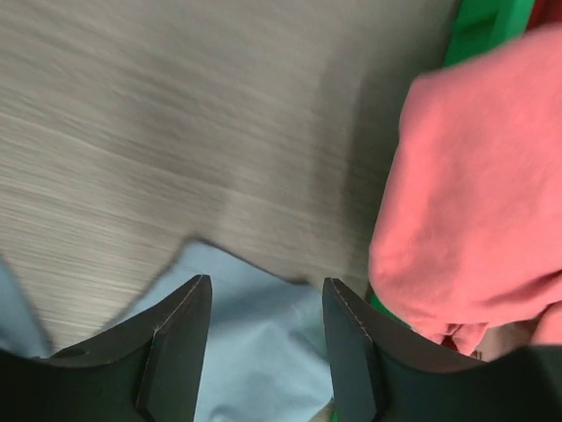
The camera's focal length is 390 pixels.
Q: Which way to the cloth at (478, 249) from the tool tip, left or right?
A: right
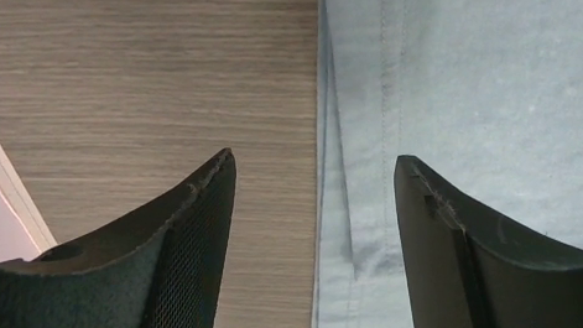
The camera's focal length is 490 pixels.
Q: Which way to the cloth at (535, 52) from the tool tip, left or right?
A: right
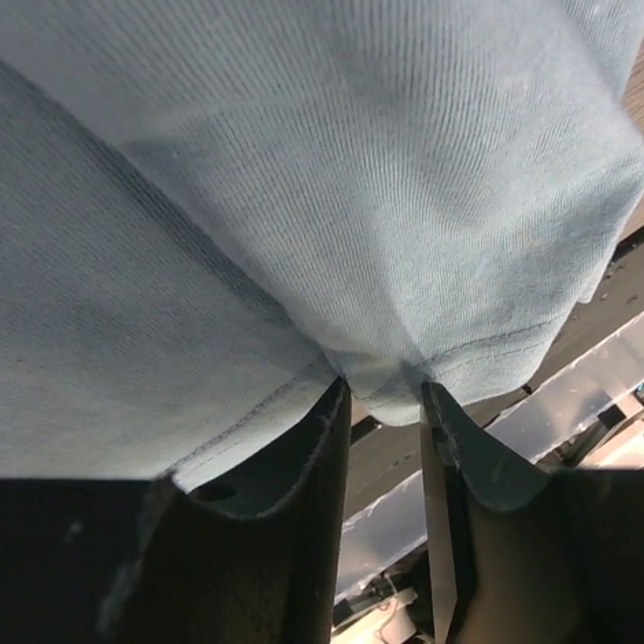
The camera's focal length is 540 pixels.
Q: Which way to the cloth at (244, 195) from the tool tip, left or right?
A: left
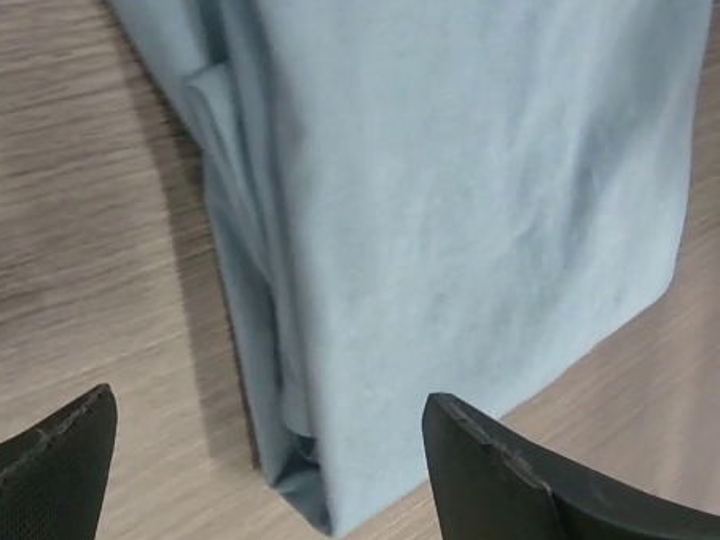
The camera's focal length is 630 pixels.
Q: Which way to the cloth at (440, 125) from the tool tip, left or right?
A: right
